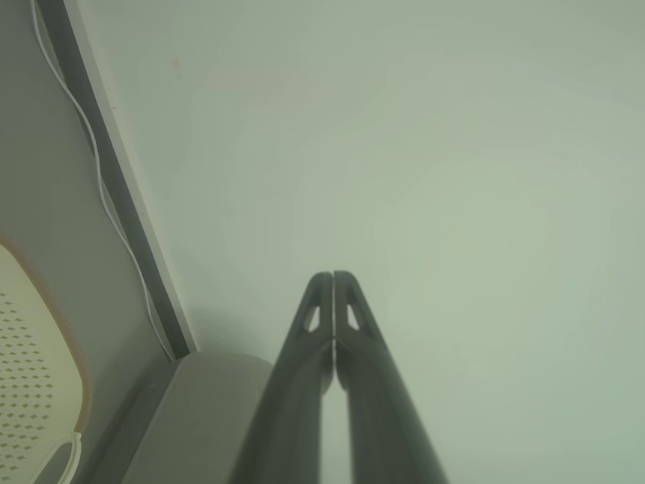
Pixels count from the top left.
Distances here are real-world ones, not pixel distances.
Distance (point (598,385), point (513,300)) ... 370 mm.
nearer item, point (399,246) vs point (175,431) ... Point (175,431).
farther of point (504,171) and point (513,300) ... Point (513,300).
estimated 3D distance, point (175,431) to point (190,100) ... 612 mm.
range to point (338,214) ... 777 mm.
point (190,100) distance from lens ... 700 mm.
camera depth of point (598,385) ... 890 mm.
